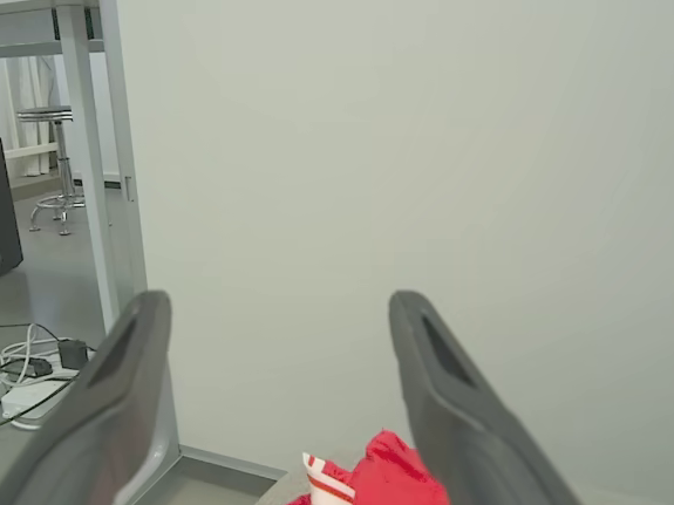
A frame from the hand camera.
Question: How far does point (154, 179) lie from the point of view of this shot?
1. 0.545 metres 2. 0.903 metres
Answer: 2.

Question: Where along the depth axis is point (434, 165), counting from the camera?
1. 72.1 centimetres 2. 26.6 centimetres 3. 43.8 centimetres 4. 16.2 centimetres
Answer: 1.

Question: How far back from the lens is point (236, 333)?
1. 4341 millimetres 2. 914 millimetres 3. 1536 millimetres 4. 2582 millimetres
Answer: 2.

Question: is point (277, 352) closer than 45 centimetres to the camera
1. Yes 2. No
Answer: 2.

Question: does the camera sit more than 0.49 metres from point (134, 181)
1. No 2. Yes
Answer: 2.

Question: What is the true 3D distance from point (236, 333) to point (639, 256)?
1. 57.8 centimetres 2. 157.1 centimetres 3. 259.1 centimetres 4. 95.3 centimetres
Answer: 1.

